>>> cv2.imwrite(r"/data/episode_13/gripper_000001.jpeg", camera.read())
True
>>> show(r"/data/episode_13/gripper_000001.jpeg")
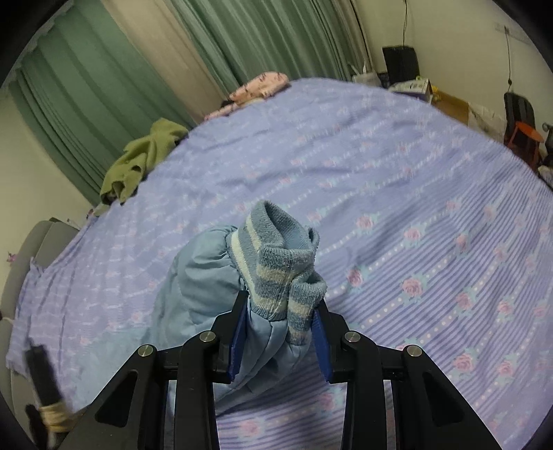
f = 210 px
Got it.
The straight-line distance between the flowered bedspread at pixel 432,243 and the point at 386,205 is 3.1 inches.
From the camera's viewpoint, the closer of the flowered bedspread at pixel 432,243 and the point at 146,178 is the flowered bedspread at pixel 432,243.
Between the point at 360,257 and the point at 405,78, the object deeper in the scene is the point at 405,78.
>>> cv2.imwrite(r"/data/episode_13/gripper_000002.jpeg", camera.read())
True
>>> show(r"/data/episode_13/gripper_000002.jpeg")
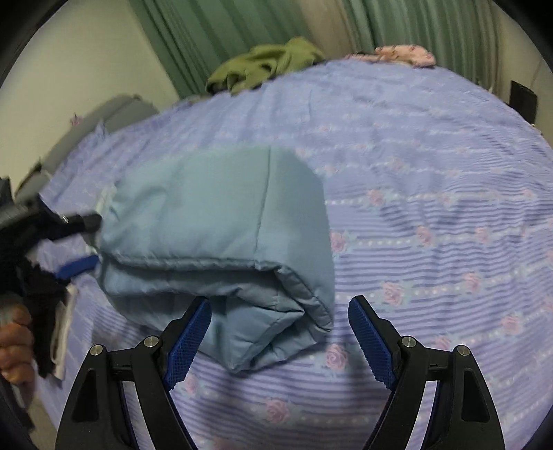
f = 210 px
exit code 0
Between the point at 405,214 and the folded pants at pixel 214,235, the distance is 6.9 inches.
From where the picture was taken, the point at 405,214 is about 7.2 inches away.
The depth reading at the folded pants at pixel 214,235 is 4.3 inches.
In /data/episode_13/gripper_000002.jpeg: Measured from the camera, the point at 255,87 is 27.5 inches away.
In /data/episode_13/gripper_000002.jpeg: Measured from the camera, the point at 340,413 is 4.2 inches away.
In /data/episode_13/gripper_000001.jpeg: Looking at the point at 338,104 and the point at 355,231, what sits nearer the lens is the point at 355,231.
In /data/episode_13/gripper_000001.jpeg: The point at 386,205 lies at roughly 9.9 inches from the camera.
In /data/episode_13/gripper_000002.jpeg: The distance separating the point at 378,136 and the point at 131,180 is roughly 12.2 inches.
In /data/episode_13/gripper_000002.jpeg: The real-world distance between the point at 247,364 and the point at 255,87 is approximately 35.3 inches.
